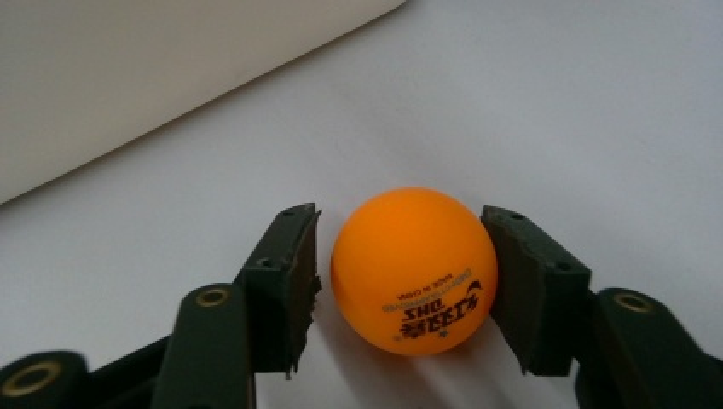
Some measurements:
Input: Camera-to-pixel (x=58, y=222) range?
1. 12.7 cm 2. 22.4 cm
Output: 1
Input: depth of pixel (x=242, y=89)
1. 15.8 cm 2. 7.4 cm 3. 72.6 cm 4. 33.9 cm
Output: 1
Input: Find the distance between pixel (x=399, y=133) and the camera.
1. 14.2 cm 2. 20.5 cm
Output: 1
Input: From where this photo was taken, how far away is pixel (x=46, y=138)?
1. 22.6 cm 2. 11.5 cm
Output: 2
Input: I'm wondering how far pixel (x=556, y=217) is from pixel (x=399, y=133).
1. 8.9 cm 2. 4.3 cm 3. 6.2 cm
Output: 3
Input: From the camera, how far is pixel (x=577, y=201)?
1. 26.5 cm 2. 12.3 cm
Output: 2
